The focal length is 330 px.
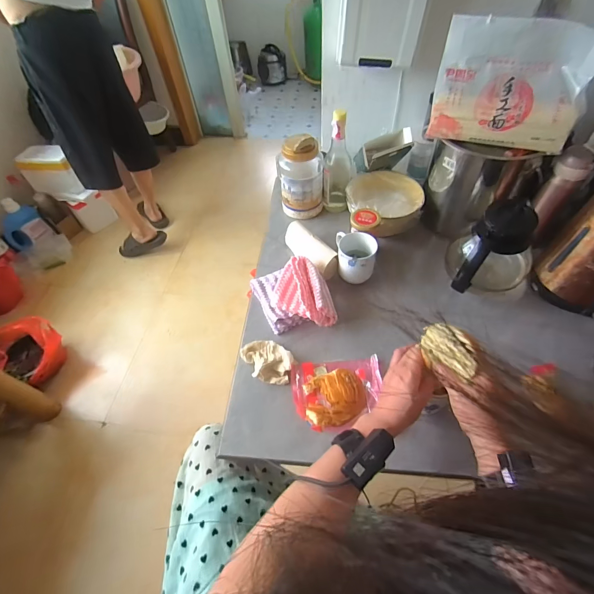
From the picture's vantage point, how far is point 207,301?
1.45 metres

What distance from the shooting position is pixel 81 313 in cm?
158.0

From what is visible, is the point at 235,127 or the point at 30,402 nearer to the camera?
the point at 30,402

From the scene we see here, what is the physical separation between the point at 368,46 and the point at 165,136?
1666 millimetres

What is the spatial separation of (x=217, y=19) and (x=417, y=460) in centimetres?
211.8

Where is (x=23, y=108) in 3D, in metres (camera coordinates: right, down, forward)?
(-1.232, -0.850, 1.506)

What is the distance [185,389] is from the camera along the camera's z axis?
1126 mm

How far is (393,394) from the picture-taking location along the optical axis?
48.0 centimetres

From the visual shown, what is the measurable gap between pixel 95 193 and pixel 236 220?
675 mm

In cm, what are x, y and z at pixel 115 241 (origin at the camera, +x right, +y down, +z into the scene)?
(-86.9, -26.5, 160.2)

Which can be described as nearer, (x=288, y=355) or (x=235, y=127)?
(x=288, y=355)

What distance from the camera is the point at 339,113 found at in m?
0.69

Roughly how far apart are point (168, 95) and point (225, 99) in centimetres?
31.7

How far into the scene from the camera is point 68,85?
114.1 cm

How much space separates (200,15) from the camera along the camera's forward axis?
1685 millimetres

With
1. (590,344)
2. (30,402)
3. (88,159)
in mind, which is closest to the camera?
(590,344)

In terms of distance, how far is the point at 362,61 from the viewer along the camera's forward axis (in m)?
0.73

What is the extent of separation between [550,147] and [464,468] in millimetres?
562

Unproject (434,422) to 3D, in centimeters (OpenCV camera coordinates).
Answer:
(22.5, 20.6, 54.8)

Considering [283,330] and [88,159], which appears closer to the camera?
[283,330]

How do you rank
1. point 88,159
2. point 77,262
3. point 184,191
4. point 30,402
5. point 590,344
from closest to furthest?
point 590,344
point 30,402
point 88,159
point 77,262
point 184,191

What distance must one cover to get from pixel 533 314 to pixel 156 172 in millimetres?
1988

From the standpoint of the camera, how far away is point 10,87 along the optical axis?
1390 millimetres
